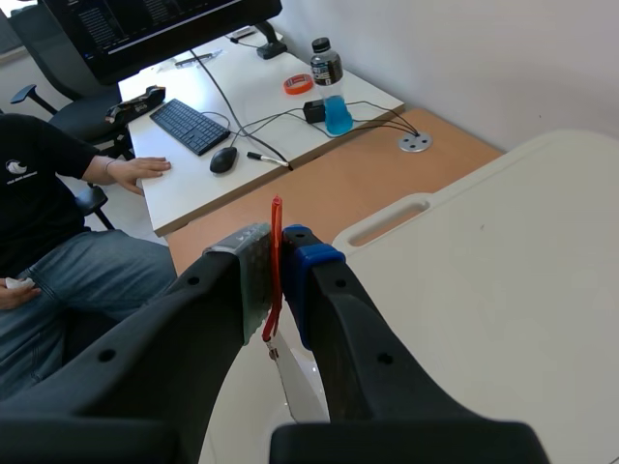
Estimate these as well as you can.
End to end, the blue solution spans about 0.092 metres.
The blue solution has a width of 0.061 metres.
